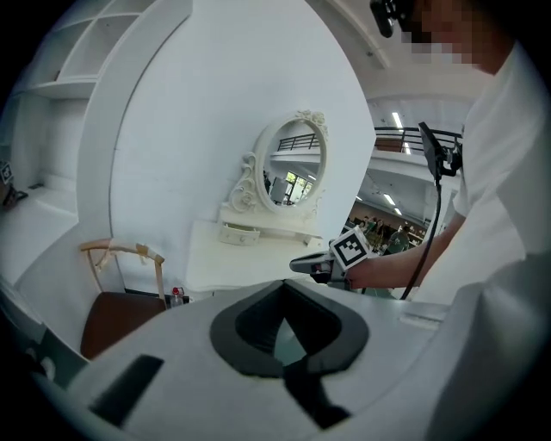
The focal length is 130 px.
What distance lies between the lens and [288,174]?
868mm

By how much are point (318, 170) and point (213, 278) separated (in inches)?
38.92

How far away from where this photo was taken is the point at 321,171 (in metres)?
0.95

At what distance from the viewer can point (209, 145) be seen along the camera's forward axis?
1.890 ft

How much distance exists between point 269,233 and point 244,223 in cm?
22.6

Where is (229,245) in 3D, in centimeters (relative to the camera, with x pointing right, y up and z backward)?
(-23.1, -12.1, -59.1)

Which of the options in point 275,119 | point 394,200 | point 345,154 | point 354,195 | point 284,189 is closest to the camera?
point 275,119

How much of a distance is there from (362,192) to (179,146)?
6326 millimetres

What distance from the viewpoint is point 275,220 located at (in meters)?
0.88

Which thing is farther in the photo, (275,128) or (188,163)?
(275,128)

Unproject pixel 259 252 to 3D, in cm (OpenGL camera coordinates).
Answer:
(-9.2, -16.5, -63.3)

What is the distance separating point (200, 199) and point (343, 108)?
1291 millimetres

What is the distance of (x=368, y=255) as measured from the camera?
231 mm

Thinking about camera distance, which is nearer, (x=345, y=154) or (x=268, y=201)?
(x=268, y=201)

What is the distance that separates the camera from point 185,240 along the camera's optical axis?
0.70 m

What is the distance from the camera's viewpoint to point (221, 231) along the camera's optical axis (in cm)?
58.6

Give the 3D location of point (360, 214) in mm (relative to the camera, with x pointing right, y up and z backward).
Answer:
(3882, 231, -5523)

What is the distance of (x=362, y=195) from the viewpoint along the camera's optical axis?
17.388 feet

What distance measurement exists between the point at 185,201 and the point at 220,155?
0.32 meters

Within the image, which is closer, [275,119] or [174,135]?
[174,135]

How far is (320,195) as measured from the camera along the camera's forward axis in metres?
1.03

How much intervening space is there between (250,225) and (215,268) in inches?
11.59

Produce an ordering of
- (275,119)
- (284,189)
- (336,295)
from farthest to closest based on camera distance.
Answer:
(284,189)
(275,119)
(336,295)
